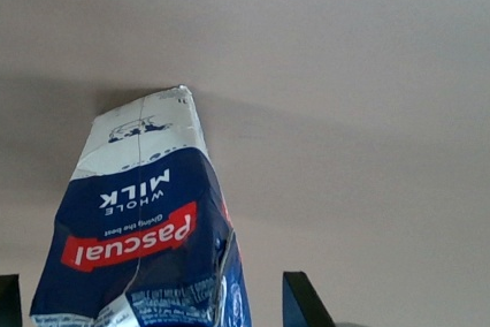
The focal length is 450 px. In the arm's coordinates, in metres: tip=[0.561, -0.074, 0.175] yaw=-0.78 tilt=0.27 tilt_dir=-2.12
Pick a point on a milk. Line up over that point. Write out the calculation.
Milk: pixel (144, 238)
Spot straight below the gripper: (151, 280)
Error right in the picture: about -0.002 m
Error up in the picture: about 0.016 m
Picture right, in the arm's axes = (cos(yaw), sin(yaw)) = (cos(-0.78), sin(-0.78)) = (0.711, -0.703)
Picture up, in the arm's axes = (-sin(yaw), cos(yaw)) = (0.703, 0.711)
Move = error right * picture right + error up * picture up = -0.002 * (0.711, -0.703) + 0.016 * (0.703, 0.711) = (0.010, 0.013) m
New position = tip + move = (0.561, -0.074) + (0.010, 0.013) = (0.571, -0.061) m
Length of the move = sqrt(0.010^2 + 0.013^2) = 0.016 m
Lined up to begin with (within 0.02 m)? 0.016 < 0.02, so yes
